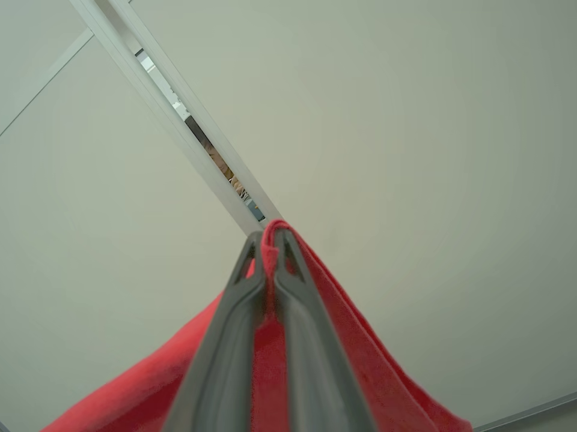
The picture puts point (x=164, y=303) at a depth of 68.2 centimeters.
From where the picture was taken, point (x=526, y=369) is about 66.5 centimeters away.
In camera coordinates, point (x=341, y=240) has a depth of 63.6 centimeters.
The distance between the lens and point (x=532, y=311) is 63.5 centimeters.
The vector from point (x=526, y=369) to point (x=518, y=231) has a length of 31.5 centimeters.
